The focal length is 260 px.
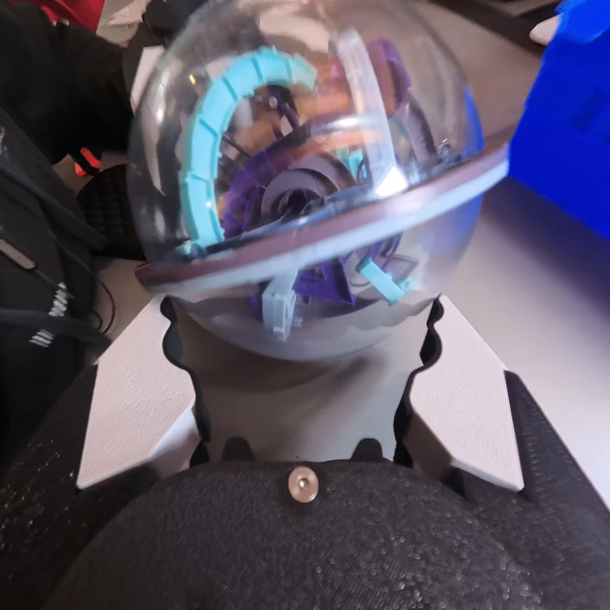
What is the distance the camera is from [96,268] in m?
0.259

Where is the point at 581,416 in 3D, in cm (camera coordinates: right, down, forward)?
(15.5, 6.3, 14.3)

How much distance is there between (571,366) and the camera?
6.11 inches

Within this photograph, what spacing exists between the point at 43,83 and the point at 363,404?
431 millimetres

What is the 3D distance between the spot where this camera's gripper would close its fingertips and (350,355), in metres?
0.065

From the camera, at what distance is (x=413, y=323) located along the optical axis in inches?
7.18

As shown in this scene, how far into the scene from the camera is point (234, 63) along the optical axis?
3.30 inches

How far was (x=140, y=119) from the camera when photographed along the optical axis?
9.4cm

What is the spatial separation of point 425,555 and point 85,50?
0.461m

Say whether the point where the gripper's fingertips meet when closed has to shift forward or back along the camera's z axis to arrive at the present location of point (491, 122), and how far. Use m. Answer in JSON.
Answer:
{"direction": "forward", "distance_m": 0.112}

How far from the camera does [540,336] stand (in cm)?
16.6

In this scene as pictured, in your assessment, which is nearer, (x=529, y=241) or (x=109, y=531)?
(x=109, y=531)

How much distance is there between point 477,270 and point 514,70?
0.292 m

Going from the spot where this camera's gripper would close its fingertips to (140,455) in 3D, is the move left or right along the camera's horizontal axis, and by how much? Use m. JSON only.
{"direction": "left", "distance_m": 0.037}

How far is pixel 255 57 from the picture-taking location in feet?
0.273

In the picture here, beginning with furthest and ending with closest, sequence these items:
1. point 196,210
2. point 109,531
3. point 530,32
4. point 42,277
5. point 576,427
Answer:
point 530,32 → point 42,277 → point 576,427 → point 196,210 → point 109,531

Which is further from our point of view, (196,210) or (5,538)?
(196,210)

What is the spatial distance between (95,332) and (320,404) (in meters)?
0.197

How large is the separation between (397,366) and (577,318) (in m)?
0.120

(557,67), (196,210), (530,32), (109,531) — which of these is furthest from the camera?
(530,32)

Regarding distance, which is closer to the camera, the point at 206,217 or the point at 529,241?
the point at 206,217

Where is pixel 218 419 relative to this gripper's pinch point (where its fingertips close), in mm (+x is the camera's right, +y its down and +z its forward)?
(-58, 92, 21)

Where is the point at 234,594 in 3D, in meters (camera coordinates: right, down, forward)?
(-0.010, 0.042, 0.038)

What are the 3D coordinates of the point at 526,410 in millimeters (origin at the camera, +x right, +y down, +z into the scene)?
(58, 28, 68)

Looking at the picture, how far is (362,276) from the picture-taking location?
8.9cm

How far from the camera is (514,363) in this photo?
16.1 centimetres

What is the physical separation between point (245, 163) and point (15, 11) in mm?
380
